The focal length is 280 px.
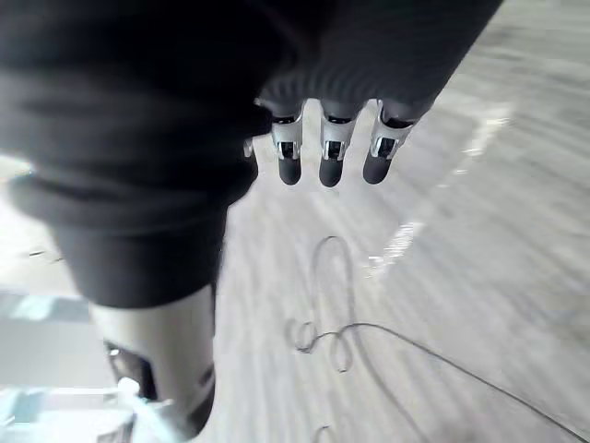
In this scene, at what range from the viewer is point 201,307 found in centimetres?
7.8

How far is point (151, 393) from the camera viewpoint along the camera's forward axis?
84 mm

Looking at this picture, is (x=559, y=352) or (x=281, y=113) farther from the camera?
(x=559, y=352)

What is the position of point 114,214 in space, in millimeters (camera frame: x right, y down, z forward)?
(-34, -3, 55)

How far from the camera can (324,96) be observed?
7.8cm

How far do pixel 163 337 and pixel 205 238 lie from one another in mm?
30

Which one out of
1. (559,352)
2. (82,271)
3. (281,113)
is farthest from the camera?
(559,352)

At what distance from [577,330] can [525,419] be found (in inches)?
3.23

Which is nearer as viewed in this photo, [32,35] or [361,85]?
[32,35]

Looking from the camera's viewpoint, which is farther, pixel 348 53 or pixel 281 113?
pixel 281 113

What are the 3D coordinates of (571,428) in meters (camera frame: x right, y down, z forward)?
(0.207, 0.143, 0.194)

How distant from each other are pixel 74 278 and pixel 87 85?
45mm

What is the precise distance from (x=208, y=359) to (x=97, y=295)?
47 millimetres

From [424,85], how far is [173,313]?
91mm

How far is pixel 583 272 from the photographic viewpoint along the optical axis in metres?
0.225

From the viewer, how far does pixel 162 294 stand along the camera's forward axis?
0.068 metres

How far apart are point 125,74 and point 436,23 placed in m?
0.064

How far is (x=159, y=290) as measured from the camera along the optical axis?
6.7cm

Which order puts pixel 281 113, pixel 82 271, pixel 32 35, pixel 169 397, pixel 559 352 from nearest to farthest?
pixel 32 35, pixel 82 271, pixel 169 397, pixel 281 113, pixel 559 352

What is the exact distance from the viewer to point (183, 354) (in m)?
0.080

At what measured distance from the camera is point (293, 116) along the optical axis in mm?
132

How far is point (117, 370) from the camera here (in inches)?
3.22

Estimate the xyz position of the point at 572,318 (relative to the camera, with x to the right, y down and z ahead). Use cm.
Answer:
(23.0, 7.0, 22.1)
